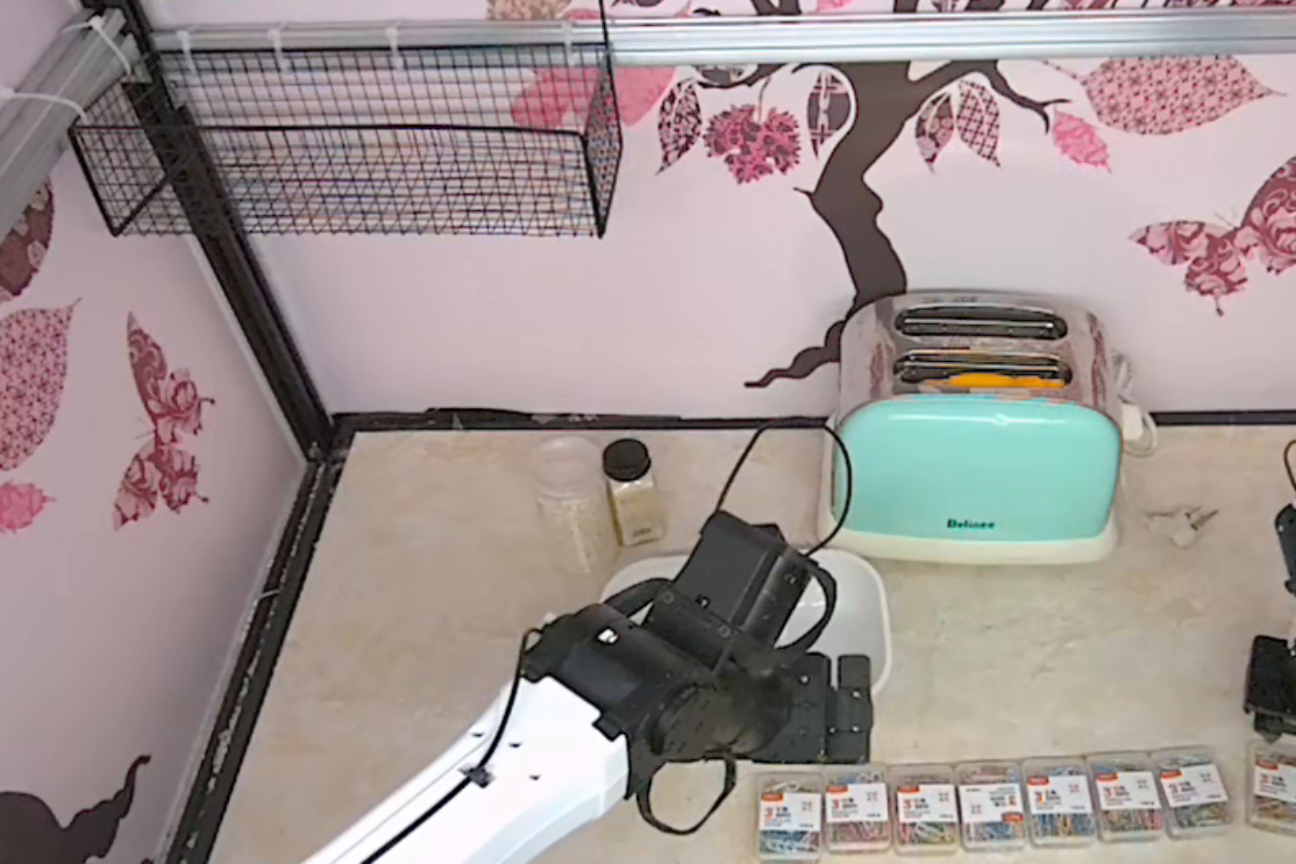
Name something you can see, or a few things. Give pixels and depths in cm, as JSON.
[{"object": "black-lidded spice jar", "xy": [629, 471], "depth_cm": 107.0}, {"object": "mint green toaster", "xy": [983, 425], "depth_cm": 99.3}, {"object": "clear plastic jar", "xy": [574, 509], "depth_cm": 104.9}, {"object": "white plastic storage box", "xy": [855, 620], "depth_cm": 106.4}]
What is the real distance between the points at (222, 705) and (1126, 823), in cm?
80.1
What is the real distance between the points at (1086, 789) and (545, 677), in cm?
54.0
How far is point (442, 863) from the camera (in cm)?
47.3
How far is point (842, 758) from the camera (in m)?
0.72
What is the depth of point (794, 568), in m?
0.63
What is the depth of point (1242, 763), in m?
0.97
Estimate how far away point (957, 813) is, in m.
0.94
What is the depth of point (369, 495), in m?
1.20
